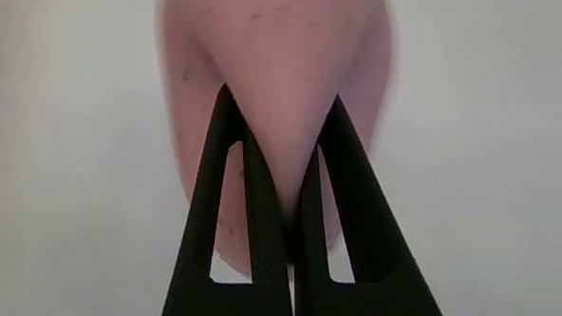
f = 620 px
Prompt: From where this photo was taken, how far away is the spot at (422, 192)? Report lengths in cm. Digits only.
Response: 28.6

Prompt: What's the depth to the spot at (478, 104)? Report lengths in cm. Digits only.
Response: 29.8

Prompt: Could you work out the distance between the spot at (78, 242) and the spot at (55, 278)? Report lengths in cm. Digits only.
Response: 1.8

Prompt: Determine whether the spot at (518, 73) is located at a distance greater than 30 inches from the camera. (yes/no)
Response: no

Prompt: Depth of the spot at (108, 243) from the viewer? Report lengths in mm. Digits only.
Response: 248

